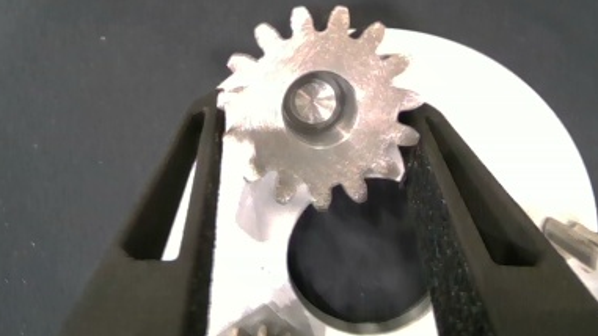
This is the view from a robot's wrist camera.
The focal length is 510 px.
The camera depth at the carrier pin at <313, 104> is 11.0 cm.
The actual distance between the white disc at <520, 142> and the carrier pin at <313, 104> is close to 7.9 cm.
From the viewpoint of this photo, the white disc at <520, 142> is 15.7 cm away.
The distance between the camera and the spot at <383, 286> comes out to 17.1 cm.
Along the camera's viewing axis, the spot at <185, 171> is 9.9 cm out.
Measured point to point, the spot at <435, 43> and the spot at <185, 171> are 8.9 cm apart.
